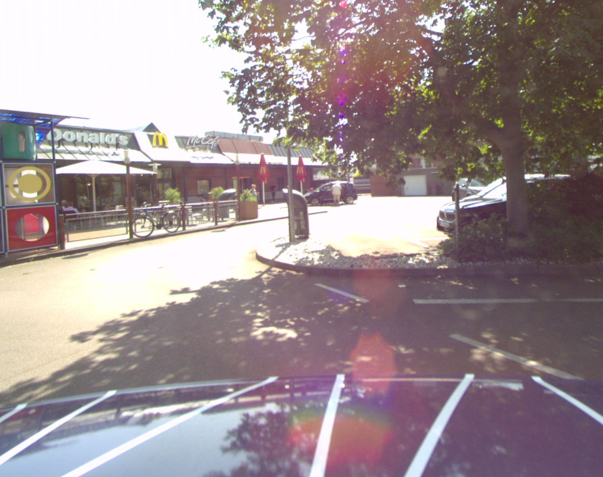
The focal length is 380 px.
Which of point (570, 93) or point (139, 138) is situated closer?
point (570, 93)

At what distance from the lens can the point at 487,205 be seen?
30.3 ft

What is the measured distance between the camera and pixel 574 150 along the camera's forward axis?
767 cm

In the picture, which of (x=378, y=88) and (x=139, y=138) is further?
(x=139, y=138)

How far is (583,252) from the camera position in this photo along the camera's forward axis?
21.3 ft

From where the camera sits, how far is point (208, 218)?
18209 millimetres

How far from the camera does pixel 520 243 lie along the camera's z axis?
23.6 ft

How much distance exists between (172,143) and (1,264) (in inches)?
658

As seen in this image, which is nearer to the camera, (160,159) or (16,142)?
(16,142)

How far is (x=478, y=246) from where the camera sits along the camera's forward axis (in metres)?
7.08

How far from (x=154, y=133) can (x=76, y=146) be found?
5062 mm

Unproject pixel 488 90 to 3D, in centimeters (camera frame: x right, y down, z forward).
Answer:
(379, -293, 698)

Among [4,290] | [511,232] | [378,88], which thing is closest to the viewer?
[378,88]

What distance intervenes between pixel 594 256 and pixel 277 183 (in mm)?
29922

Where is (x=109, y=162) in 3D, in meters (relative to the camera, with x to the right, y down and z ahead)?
(-10.20, -4.21, 21.46)

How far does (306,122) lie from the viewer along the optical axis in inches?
293

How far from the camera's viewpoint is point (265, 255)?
384 inches

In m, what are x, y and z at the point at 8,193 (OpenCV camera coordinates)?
(-7.65, -1.27, 10.91)

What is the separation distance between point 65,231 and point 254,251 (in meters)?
5.59

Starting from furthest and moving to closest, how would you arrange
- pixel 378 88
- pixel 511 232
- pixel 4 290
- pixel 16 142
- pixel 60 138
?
1. pixel 60 138
2. pixel 16 142
3. pixel 4 290
4. pixel 511 232
5. pixel 378 88

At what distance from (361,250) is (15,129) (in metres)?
9.98

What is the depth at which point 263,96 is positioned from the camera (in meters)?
8.57

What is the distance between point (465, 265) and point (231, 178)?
25.7 metres
